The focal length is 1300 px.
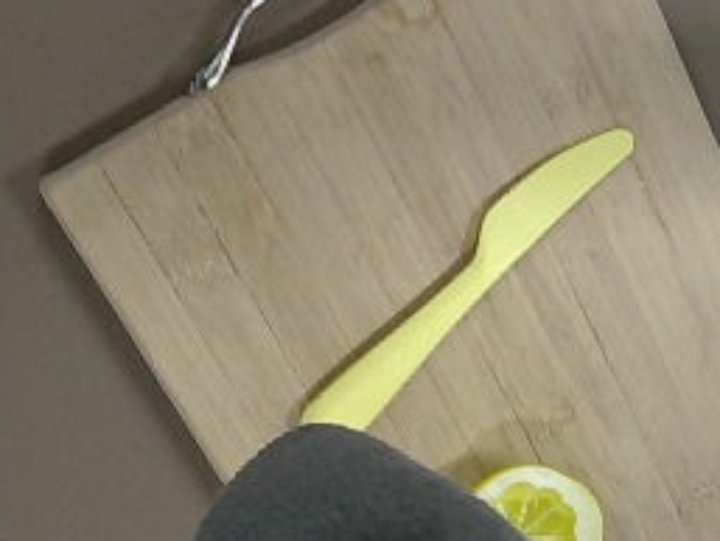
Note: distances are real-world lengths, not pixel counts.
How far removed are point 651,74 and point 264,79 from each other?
15.8cm

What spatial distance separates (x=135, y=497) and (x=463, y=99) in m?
0.19

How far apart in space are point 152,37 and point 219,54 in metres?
0.02

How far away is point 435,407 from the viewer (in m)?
0.50

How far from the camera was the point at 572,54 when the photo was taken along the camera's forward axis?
493mm

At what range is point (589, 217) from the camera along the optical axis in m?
0.51

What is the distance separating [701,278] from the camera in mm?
534

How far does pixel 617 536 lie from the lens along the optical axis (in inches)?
21.30

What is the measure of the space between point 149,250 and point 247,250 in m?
0.04

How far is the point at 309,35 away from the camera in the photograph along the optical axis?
0.47m

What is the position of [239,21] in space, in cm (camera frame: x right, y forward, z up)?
(-4.2, 45.4, 8.7)

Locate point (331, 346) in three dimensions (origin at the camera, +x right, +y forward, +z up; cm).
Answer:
(-1.0, 47.8, -2.8)

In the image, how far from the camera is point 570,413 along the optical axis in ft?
1.71

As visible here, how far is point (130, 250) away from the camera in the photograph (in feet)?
1.46

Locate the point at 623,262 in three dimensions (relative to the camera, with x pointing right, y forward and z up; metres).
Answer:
(0.105, 0.518, 0.003)

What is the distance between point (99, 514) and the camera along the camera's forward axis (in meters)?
0.47
